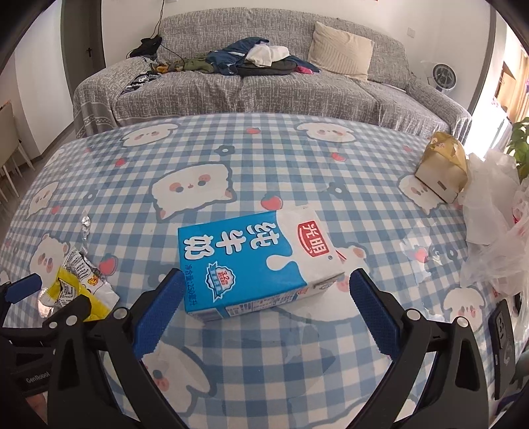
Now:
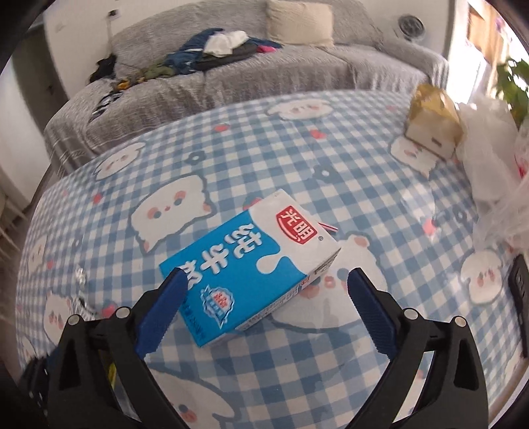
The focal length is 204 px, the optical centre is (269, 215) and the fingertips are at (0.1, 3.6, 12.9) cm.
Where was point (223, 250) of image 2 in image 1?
[242, 237]
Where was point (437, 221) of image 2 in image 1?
[429, 253]
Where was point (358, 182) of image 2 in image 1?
[365, 204]
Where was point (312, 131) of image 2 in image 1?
[333, 153]
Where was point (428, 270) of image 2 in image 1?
[415, 291]
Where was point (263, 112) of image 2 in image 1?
[292, 127]
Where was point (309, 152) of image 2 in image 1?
[327, 170]
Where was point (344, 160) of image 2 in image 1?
[357, 184]
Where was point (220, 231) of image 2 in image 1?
[243, 220]
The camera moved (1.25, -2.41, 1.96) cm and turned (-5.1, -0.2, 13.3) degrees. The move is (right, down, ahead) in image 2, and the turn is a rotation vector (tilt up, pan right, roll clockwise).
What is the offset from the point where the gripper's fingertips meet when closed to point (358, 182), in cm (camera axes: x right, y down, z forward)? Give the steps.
Match in image 1: (365, 204)
Lens distortion: small
With the camera's turn undone = (365, 204) rotated by (5.1, 0.2, -13.3) degrees = (360, 163)
Parallax in y = 163 - 182 = -19 px
Pixels from centre = 163 - 215 = -52 px
Depth = (focal length * move down - pixels from centre * move ahead) / parallax = (204 * (-2.41) - (-52) * 1.96) / (-19) = (-491.64 - (-101.92)) / (-19) = -389.72 / (-19) = 20.5 cm
Right of the camera ≈ 9.7 cm
Down from the camera ≈ -3.6 cm
From the fingertips = (right, down, depth) - fingertips = (9.7, -3.6, 20.5) - (0.1, 3.6, 12.9) = (9.6, -7.2, 7.6) cm
Would closing now pinch that exact spot? no
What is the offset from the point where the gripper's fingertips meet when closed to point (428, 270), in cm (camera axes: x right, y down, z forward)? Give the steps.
Match in image 1: (415, 291)
Lens distortion: too large to triangulate
Depth by eye ≈ 14.4 cm
Right of the camera ≈ 15.1 cm
Down from the camera ≈ 5.3 cm
From the fingertips = (right, down, depth) - fingertips = (15.1, 5.3, 14.4) - (0.1, 3.6, 12.9) = (15.0, 1.7, 1.5) cm
Would closing now pinch that exact spot? no
